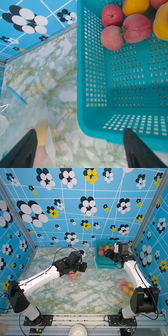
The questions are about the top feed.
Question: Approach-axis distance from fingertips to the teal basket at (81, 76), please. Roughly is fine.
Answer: ~16 centimetres

